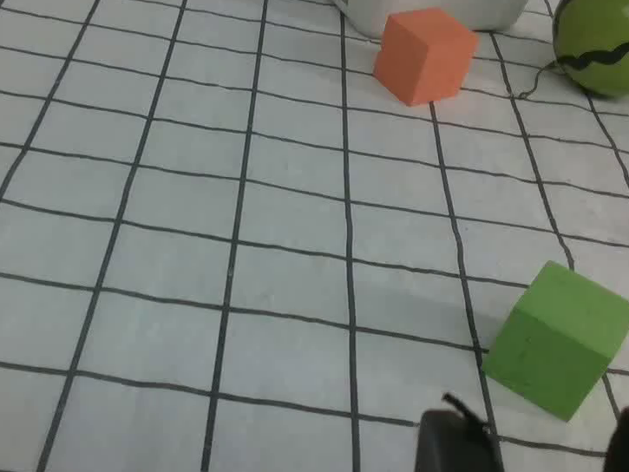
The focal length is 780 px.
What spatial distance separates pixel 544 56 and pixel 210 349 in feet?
1.101

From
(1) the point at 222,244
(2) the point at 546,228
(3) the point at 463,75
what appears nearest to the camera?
(1) the point at 222,244

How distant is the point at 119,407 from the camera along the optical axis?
0.252 meters

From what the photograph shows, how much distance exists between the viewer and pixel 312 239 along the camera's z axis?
1.105ft

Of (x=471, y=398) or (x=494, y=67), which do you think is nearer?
(x=471, y=398)

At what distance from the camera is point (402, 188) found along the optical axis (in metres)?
0.379

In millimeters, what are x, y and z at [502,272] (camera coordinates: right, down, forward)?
(80, 16, 346)

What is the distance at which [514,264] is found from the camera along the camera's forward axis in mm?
353

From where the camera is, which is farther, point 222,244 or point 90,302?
point 222,244

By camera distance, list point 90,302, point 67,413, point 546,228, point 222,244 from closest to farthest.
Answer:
point 67,413
point 90,302
point 222,244
point 546,228

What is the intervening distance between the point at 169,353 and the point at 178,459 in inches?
1.72

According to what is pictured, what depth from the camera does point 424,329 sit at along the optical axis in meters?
0.310

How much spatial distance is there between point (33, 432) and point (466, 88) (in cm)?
32.2

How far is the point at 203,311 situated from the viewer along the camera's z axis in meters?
0.292

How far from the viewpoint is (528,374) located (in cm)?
28.8

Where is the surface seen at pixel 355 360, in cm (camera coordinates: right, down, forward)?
(1.5, 4.6, 28.9)

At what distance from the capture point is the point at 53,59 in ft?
1.329

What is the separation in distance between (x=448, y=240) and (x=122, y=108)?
0.555 feet

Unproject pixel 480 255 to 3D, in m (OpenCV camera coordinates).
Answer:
(0.072, 0.009, 0.352)

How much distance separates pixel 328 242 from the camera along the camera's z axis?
0.338 m

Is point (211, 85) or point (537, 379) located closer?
point (537, 379)

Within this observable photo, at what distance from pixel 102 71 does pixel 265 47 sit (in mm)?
100

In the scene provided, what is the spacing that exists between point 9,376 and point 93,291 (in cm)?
4.8
